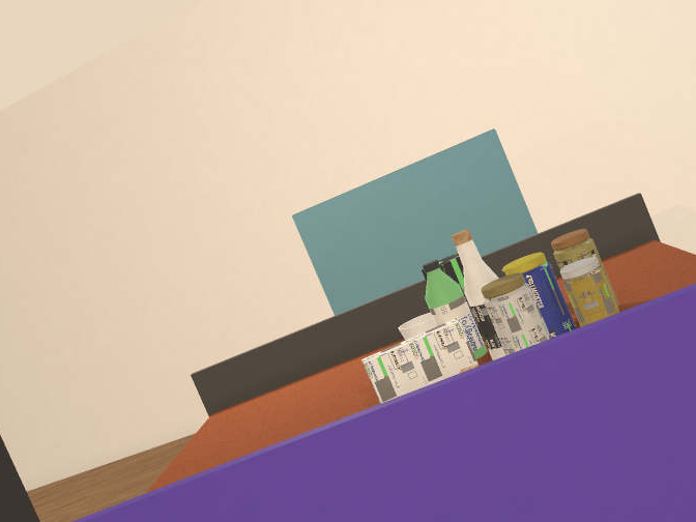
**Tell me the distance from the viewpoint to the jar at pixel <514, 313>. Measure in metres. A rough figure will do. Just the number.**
1.2

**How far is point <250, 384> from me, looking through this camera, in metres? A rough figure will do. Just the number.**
2.0

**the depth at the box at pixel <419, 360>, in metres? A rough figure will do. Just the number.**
1.4

